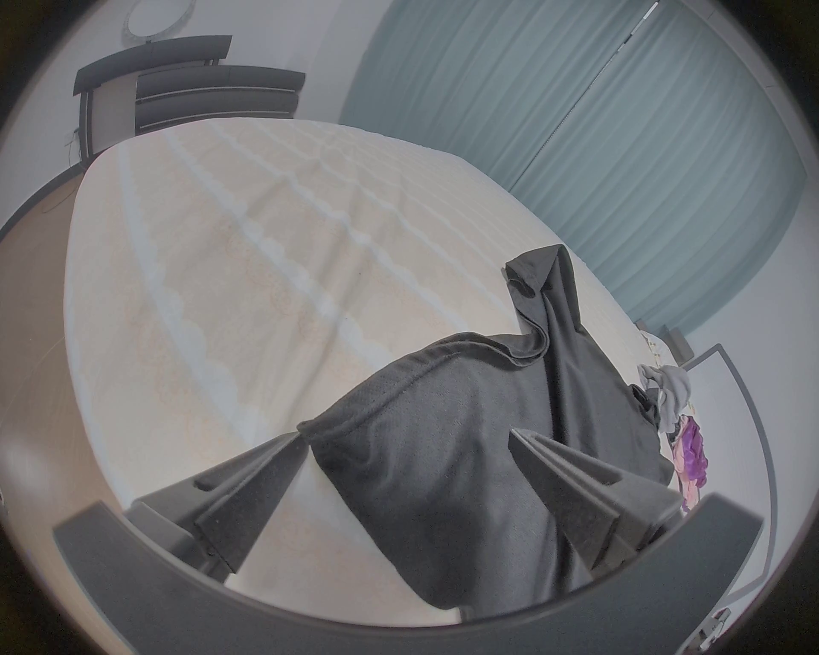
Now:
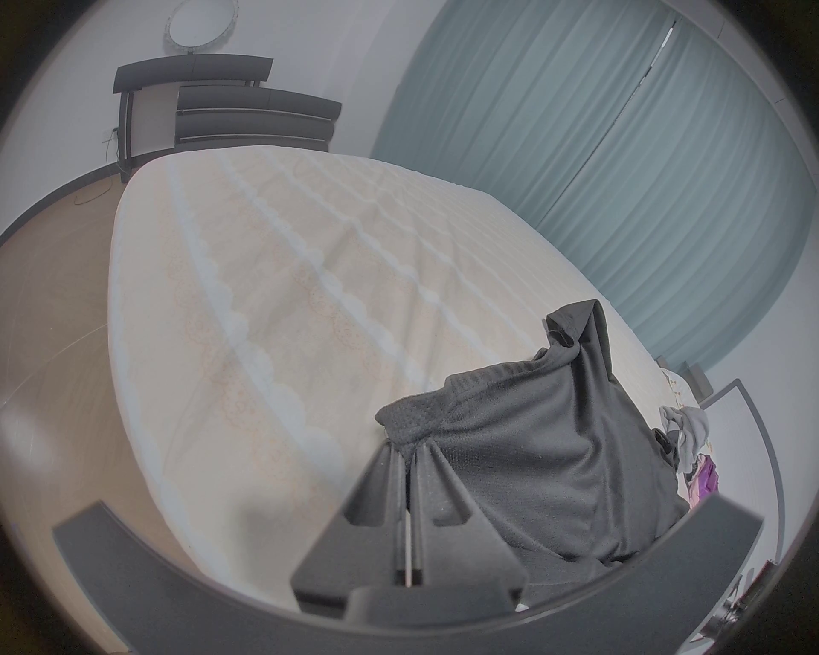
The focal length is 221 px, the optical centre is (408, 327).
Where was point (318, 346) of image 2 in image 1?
[228, 285]
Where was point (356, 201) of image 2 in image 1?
[298, 158]
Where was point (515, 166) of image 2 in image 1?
[488, 129]
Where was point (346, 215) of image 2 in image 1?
[283, 170]
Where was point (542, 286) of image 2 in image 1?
[505, 238]
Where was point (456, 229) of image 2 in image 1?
[409, 182]
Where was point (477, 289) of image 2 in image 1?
[421, 234]
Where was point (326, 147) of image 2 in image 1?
[291, 119]
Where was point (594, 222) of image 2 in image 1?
[569, 185]
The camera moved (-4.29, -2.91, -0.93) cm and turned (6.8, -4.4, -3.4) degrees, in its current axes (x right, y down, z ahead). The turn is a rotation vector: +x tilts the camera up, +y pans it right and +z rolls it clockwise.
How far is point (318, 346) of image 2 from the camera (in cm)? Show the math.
Same point in image 1: (228, 285)
Lens distortion: too large to triangulate
Depth ≈ 12.7 cm
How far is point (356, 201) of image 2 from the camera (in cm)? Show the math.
Same point in image 1: (298, 158)
Lens distortion: too large to triangulate
Depth ≈ 27.1 cm
